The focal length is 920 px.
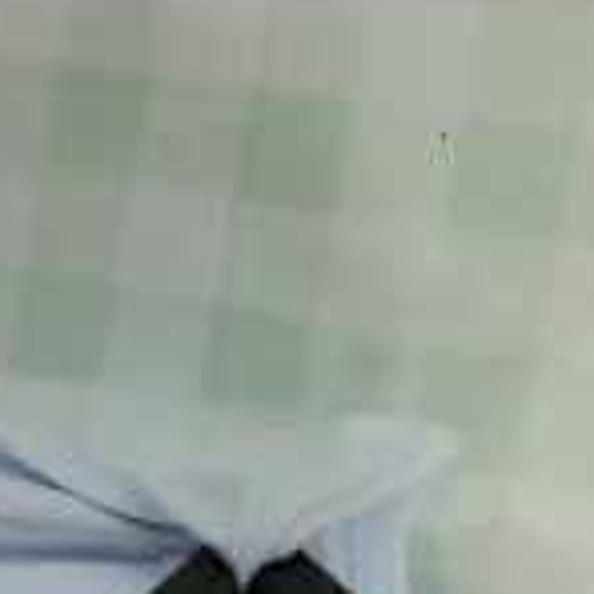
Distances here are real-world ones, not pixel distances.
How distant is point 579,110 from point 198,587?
245 mm

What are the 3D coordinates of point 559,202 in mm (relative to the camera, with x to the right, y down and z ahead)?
(92, -33, 334)

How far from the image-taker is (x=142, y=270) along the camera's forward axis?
355 millimetres

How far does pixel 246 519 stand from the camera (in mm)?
330

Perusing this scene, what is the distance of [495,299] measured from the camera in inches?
13.15

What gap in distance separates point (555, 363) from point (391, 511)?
7.8 cm

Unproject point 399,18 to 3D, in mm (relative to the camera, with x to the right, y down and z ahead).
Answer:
(37, -101, 349)

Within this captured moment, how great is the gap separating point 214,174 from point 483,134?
0.10 m

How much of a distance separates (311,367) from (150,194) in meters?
0.09

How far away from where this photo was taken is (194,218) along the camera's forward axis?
13.96 inches

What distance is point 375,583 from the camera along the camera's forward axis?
1.062 ft

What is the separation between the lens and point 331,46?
352mm

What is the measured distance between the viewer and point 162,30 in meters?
0.36

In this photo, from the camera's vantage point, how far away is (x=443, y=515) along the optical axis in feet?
1.07

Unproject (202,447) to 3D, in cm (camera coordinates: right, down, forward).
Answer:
(-3.5, 5.6, 34.1)

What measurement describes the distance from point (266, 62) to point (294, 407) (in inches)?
5.17

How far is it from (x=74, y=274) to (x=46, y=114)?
0.217 feet

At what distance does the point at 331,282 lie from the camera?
0.34 meters
